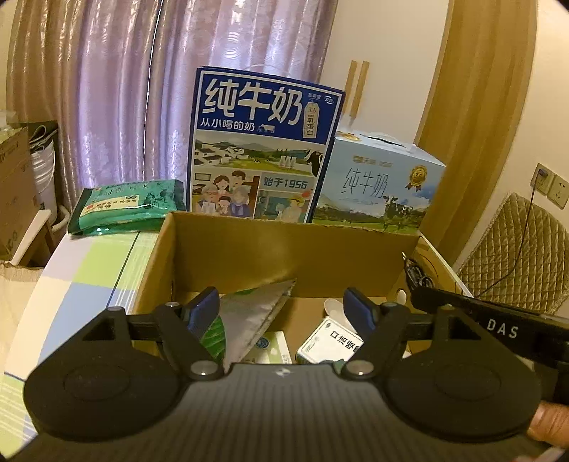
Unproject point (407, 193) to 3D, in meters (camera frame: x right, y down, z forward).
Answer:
(0.253, -0.069, 0.495)

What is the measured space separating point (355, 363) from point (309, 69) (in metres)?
1.370

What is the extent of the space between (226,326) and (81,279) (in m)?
0.262

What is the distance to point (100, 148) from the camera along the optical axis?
1118mm

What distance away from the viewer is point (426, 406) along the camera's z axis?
0.136 ft

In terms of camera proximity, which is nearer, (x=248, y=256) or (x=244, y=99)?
(x=248, y=256)

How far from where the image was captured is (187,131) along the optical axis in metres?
1.209

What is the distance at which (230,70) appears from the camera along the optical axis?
0.317 m

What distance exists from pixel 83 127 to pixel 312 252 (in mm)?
1381

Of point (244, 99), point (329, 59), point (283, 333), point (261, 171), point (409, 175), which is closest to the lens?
point (283, 333)

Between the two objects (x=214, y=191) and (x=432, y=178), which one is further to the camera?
(x=432, y=178)

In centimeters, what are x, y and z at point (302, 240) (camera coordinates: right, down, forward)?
(2.4, 1.6, 31.5)

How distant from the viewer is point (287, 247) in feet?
1.040

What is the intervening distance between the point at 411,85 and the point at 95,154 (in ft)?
4.766

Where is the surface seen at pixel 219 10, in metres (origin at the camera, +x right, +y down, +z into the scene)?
(-0.299, -1.031, 0.925)

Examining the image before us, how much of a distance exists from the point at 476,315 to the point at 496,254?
86.3 centimetres

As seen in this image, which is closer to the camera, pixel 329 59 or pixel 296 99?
pixel 296 99

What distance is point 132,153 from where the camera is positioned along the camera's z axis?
119.2 centimetres

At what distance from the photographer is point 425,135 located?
58.7 cm

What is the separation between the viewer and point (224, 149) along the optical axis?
38.2 centimetres

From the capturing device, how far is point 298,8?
37.47 inches

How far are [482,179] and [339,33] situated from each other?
34.19 inches

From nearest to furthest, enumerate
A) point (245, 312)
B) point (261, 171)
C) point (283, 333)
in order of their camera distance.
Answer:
point (245, 312) → point (283, 333) → point (261, 171)
